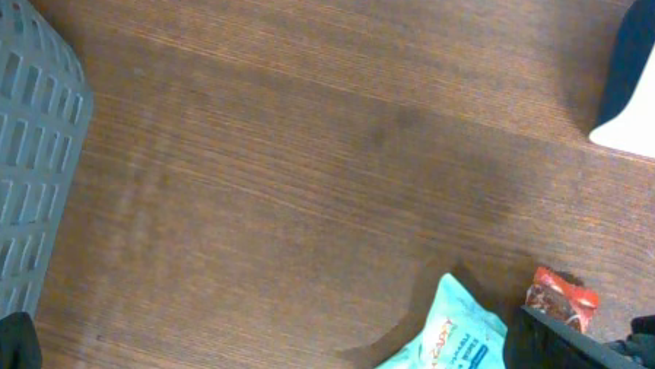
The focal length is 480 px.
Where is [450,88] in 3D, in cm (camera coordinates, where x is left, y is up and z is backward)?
(-9.8, 7.9, -39.6)

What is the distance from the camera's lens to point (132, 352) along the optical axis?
37.0cm

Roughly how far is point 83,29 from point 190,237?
0.662 ft

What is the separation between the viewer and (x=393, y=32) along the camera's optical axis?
1.300ft

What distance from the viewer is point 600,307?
1.285ft

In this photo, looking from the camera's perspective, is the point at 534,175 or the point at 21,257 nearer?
the point at 21,257

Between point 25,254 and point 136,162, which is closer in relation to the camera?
point 25,254

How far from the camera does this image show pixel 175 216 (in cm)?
37.8

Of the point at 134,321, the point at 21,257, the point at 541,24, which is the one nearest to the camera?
the point at 21,257

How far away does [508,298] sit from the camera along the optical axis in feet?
1.273

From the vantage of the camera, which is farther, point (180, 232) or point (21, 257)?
point (180, 232)

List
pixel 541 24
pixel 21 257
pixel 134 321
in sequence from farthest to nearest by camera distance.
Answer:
pixel 541 24, pixel 134 321, pixel 21 257

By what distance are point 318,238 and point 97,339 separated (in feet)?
0.650

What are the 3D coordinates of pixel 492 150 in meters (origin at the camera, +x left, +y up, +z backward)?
(-0.130, 0.027, -0.394)

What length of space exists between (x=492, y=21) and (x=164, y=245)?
1.071 feet

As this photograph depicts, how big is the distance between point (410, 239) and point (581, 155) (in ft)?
0.498

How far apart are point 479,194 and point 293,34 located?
19.9 cm

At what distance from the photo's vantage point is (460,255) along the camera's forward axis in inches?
15.28

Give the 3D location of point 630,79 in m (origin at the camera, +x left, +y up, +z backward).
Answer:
(-0.209, 0.073, -0.349)

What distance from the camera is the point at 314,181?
38.6 centimetres

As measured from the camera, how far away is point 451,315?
1.191 ft

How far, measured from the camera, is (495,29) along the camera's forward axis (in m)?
0.401

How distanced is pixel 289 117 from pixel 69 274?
223mm
